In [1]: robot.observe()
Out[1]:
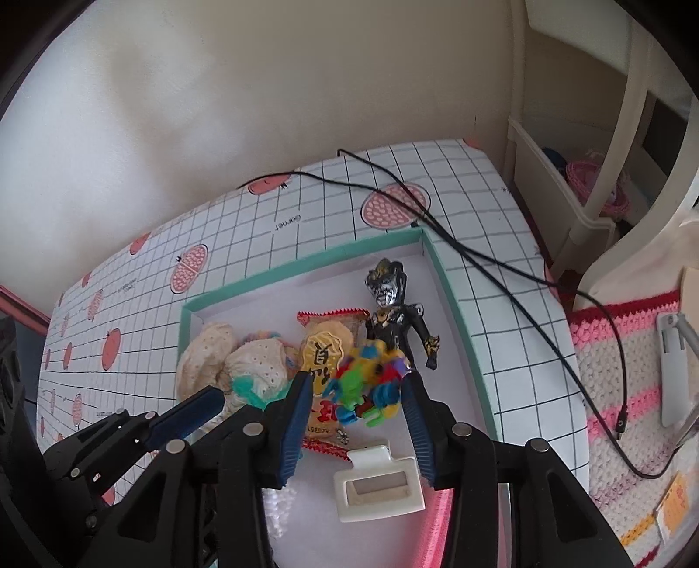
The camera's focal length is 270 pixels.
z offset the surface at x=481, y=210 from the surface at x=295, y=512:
0.062 m
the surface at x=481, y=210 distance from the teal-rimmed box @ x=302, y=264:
0.168 m
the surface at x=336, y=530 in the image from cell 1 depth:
0.141 m
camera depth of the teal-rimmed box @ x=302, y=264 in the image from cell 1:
0.207 m
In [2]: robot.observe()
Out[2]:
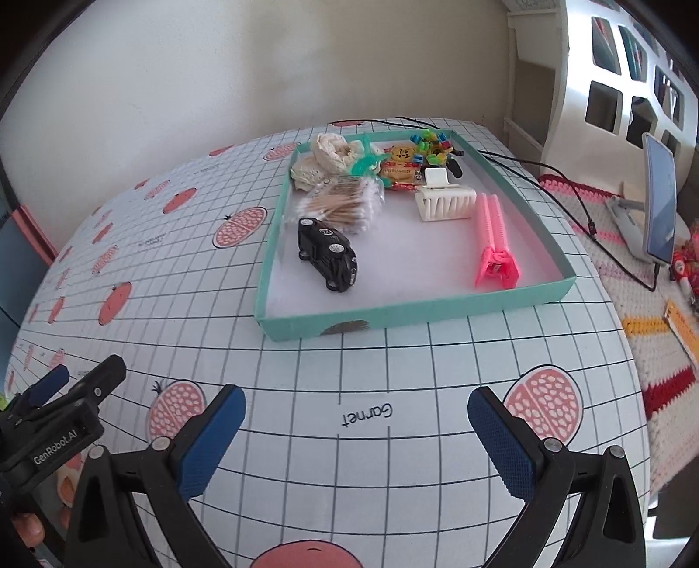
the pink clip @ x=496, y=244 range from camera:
0.182 m
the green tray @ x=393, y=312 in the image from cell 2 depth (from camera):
0.161 m
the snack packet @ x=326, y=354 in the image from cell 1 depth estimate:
0.167 m
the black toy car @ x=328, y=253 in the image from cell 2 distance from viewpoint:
0.190 m
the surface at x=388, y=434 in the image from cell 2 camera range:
0.140 m
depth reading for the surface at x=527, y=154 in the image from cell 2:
0.364 m
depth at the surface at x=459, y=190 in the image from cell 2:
0.206 m
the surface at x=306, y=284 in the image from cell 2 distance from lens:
0.208 m
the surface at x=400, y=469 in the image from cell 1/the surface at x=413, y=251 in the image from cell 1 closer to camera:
The surface at x=400, y=469 in the image from cell 1
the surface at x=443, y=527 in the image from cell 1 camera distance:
0.112 m
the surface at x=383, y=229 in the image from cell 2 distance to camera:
0.231 m
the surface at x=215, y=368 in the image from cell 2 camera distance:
0.179 m
